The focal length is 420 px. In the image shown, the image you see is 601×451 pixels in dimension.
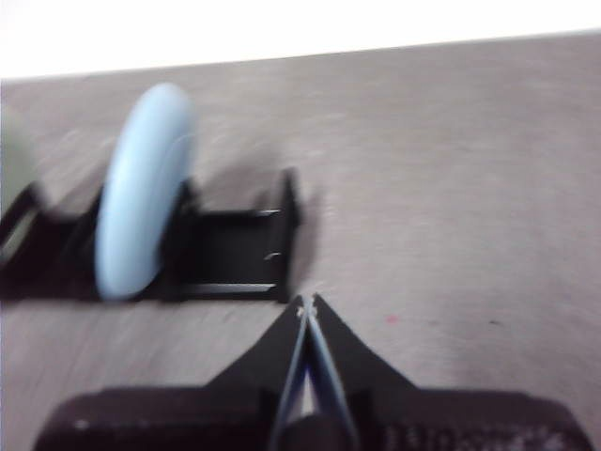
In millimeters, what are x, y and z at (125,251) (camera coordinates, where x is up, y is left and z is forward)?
(-21, 142, 330)

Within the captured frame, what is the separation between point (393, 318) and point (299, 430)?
317 mm

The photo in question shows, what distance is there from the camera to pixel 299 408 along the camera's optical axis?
0.107 metres

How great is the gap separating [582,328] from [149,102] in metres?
0.404

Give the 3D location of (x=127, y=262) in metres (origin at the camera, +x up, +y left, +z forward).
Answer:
(-0.031, 0.145, 0.341)

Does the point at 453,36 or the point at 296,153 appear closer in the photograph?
the point at 296,153

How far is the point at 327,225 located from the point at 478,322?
0.619 ft

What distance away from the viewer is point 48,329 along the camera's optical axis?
43.9 cm

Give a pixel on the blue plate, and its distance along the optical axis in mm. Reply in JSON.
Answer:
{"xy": [141, 189], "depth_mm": 318}

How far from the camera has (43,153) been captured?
665 millimetres

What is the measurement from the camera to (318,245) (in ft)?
1.530

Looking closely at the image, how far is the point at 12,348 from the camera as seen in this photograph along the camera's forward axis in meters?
0.429

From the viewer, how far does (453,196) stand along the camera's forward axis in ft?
1.589

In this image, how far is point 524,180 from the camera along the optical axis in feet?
1.594

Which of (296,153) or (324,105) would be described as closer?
(296,153)

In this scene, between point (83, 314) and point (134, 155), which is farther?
point (83, 314)

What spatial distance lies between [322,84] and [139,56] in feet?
1.230

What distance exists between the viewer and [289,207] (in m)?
0.423
